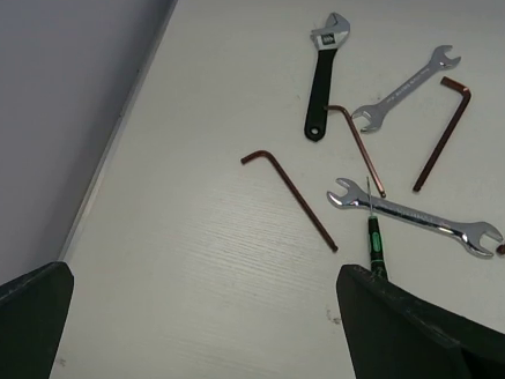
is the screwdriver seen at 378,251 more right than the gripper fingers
yes
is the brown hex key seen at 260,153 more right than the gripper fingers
yes
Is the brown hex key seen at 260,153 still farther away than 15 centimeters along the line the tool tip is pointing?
yes
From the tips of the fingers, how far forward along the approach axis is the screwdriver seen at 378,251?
18.6 centimeters more.
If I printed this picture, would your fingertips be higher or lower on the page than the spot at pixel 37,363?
The fingertips are higher in the picture.
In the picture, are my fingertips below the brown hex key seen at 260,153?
Yes.
